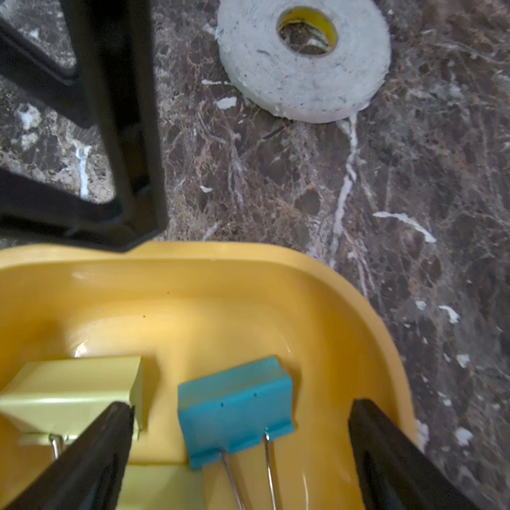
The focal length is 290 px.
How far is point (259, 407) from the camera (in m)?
0.130
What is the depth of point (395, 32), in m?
0.217
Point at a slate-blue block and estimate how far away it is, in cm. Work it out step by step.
Position in the image: (233, 404)
Edge pixels: (181, 428), (292, 395)
Size in pixels = √((292 - 181)² + (428 - 395)²) = 116 px
True size ≈ 5.1 cm
Depth = focal length · true size / size in pixels = 290 · 5.1 / 116 = 12.8 cm
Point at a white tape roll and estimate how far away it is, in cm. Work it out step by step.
Position in the image: (315, 89)
Edge pixels: (221, 61), (389, 61)
Size in pixels = 389 - 221 = 168 px
True size ≈ 11.6 cm
Depth = focal length · true size / size in pixels = 290 · 11.6 / 168 = 20.0 cm
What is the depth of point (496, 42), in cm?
22.7
